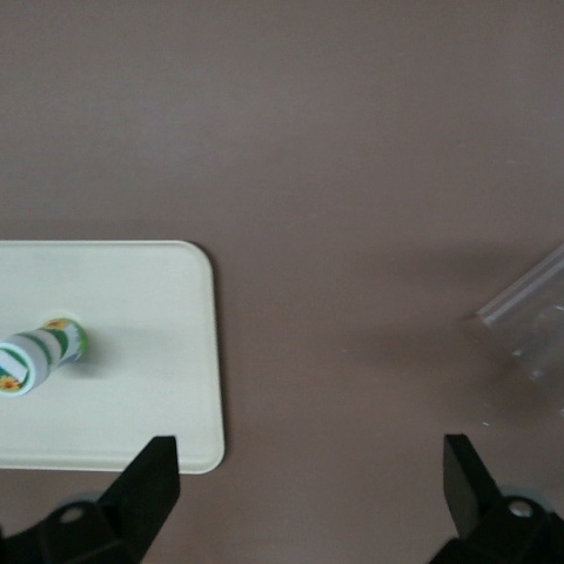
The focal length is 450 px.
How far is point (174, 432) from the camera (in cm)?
51.3
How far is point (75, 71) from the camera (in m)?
0.43
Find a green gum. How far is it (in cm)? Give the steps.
Location: (31, 356)
Endpoints: (22, 333), (45, 379)
Size in pixels = √((45 − 22)² + (379 − 333)²) = 51 px
Real size ≈ 4.9 cm
Depth = focal length × real size / size in pixels = 450 × 4.9 / 51 = 43.2 cm
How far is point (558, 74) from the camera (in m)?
0.41
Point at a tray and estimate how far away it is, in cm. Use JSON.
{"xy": [138, 294], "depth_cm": 47.9}
